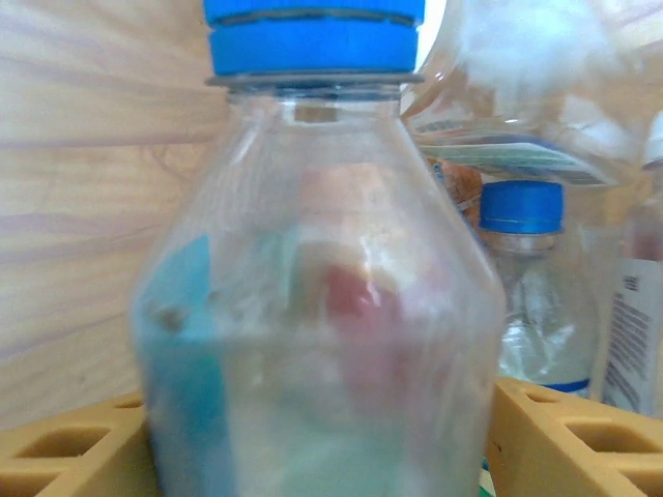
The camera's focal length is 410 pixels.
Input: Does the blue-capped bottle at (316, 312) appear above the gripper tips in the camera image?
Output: Yes.
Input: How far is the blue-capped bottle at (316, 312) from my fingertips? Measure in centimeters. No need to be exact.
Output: 4 centimeters.
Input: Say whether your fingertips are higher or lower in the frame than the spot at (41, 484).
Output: Higher.
